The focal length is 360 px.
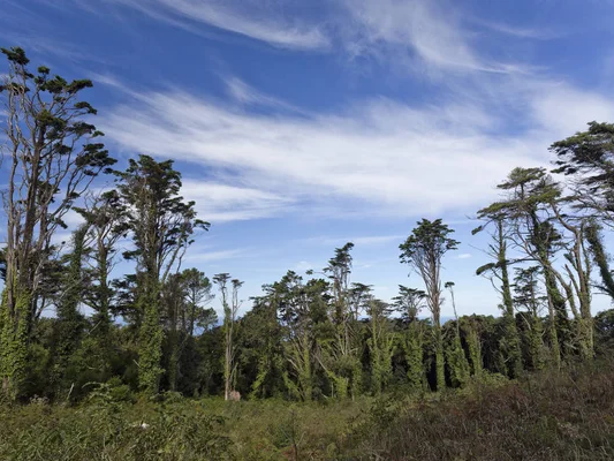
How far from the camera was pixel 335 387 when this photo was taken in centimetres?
2732

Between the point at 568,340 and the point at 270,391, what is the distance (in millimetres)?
22265

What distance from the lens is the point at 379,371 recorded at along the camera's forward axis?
90.1 ft

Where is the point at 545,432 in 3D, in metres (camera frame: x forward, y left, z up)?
(3.72, -2.42, -2.06)

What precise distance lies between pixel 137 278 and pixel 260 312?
12.4 meters

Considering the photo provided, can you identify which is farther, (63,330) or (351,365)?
(351,365)

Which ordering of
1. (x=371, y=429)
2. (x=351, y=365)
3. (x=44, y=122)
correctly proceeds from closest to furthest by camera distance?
1. (x=371, y=429)
2. (x=44, y=122)
3. (x=351, y=365)

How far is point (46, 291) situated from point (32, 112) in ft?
40.3

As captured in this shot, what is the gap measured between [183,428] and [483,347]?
1328 inches

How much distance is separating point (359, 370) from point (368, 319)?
546cm

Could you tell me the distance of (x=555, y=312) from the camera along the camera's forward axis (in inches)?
934

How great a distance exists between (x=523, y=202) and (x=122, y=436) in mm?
22033

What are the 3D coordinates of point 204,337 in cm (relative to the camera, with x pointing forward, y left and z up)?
(3104, 883, -919)

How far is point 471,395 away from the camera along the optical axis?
659cm

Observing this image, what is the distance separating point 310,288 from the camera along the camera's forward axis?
30176mm

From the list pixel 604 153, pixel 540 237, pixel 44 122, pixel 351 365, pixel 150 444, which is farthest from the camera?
pixel 351 365

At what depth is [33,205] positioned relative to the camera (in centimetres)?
1576

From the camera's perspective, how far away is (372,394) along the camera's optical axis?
1039 inches

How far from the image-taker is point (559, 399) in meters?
5.05

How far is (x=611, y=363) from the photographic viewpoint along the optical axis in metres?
6.84

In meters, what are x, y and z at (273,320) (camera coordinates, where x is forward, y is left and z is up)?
(30.67, 2.84, -7.69)

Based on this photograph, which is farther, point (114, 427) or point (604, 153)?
point (604, 153)
